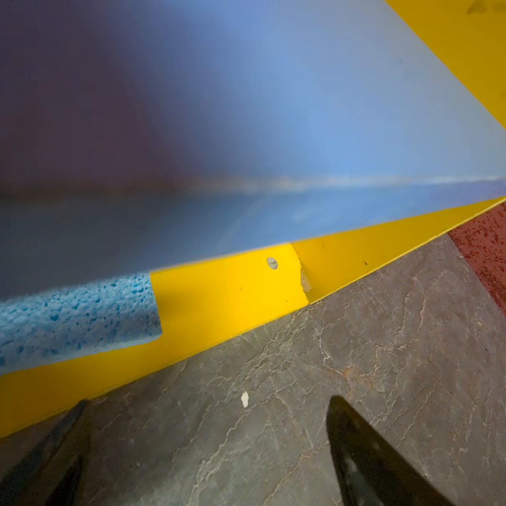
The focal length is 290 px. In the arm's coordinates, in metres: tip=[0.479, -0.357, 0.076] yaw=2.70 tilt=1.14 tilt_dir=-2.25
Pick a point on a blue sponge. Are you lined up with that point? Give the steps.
Blue sponge: at (71, 322)
Where the gripper would land if lowered straight down: (155, 428)
Offset right in the image ≈ -0.048 m
Offset up in the image ≈ 0.032 m
Image right, in the arm's axes = (cos(yaw), sin(yaw)) = (cos(2.70), sin(2.70)) = (-0.904, 0.427)
Image up, in the arm's axes = (-sin(yaw), cos(yaw)) = (-0.427, -0.904)
Move = offset right × image right + offset up × image up = -0.048 × (-0.904, 0.427) + 0.032 × (-0.427, -0.904) = (0.030, -0.049) m
New position = tip + move = (0.479, -0.357) + (0.030, -0.049) = (0.509, -0.406) m
Distance to move = √(0.030² + (-0.049)²) = 0.057 m
Lined up (within 0.02 m)? 0.057 ≥ 0.02, so no
